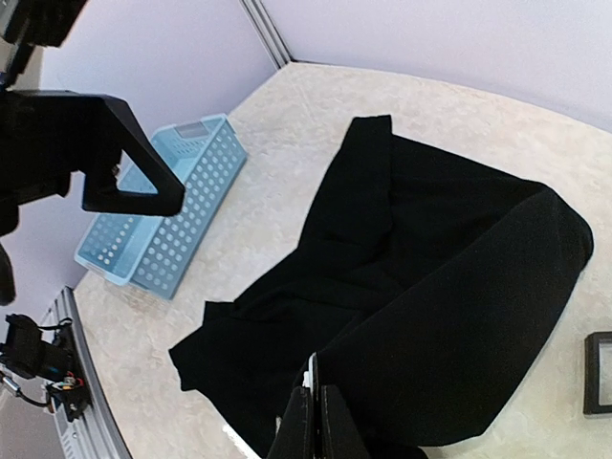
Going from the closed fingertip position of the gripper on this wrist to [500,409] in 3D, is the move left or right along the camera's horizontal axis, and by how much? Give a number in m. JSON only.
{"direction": "right", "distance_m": 0.151}

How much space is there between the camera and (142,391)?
0.353 metres

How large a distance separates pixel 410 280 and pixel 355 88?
0.377m

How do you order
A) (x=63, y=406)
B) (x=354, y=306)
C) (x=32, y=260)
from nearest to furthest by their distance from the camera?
(x=354, y=306) < (x=63, y=406) < (x=32, y=260)

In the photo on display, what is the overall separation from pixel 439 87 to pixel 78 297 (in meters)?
0.759

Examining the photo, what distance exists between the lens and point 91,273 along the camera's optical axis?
554mm

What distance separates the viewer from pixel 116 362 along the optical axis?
1.307ft

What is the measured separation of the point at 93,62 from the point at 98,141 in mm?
493

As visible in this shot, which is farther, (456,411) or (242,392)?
(242,392)

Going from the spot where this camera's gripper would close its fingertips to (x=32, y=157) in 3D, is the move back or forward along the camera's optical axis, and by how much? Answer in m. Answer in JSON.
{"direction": "forward", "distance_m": 0.022}

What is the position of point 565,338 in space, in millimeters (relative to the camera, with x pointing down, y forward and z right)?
(95, 214, 226)

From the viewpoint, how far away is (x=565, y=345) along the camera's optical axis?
21.0 cm

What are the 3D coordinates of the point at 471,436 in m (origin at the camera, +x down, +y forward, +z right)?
(0.161, 0.198, 0.128)

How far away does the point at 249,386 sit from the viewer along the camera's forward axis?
29.9cm

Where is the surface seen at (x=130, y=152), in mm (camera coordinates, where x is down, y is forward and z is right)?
(-38, 141, -87)

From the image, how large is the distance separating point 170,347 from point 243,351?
0.127 meters

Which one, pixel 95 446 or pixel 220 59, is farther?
pixel 220 59

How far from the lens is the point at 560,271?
212mm

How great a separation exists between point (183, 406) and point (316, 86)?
569 millimetres

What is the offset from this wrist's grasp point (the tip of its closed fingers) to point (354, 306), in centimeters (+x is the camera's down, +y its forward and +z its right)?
(1.8, 20.4, 4.1)

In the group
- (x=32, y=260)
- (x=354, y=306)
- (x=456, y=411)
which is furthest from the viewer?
(x=32, y=260)

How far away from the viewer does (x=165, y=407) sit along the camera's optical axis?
328 millimetres

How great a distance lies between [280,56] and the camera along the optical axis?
705mm

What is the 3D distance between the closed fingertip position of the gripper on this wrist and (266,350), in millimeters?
232

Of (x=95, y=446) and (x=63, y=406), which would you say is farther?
(x=63, y=406)

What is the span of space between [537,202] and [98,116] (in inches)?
12.65

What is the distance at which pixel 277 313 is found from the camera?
1.065ft
